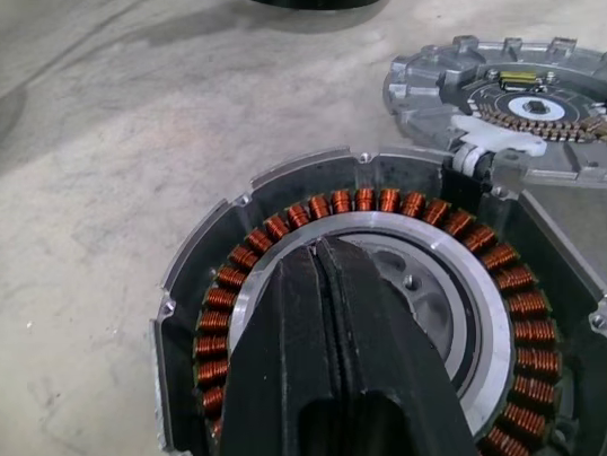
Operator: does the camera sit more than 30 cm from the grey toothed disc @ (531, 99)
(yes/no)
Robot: No
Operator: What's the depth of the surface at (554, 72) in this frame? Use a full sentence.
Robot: In this image, the depth of the surface at (554, 72) is roughly 15.2 cm.
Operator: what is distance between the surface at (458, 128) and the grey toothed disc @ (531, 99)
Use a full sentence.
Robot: The distance separating the surface at (458, 128) and the grey toothed disc @ (531, 99) is roughly 4.2 cm.
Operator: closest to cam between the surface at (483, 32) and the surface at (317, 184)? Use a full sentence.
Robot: In this photo, of the surface at (483, 32) and the surface at (317, 184), the one closer to the camera is the surface at (317, 184).
